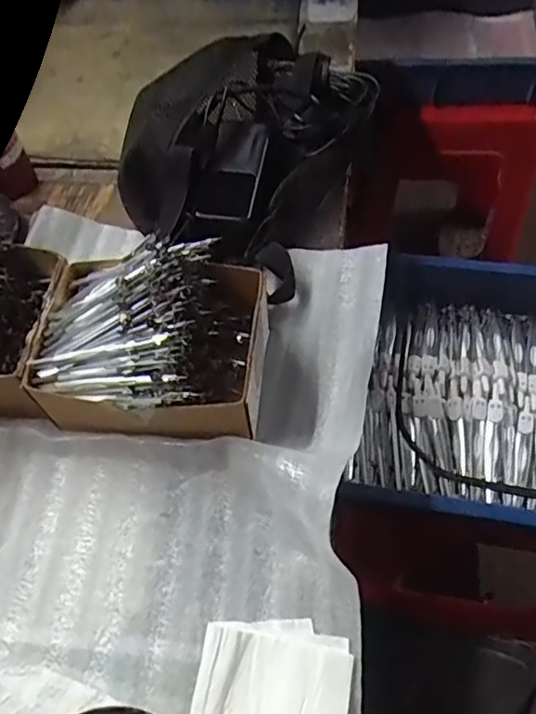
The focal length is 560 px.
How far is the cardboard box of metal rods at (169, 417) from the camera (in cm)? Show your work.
Endpoints: (24, 369), (263, 369)
Actual size ~ 18.0 cm
Apparent size = 263 - 24 = 239 px
Distance from the camera = focal length * actual size / apparent size = 560 * 18.0 / 239 = 42.2 cm
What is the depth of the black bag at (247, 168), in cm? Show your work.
Endpoints: (272, 34), (177, 242)
Actual size ~ 22.3 cm
Apparent size = sqrt((272 - 177)**2 + (242 - 34)**2) = 229 px
Distance from the camera = focal length * actual size / apparent size = 560 * 22.3 / 229 = 54.5 cm
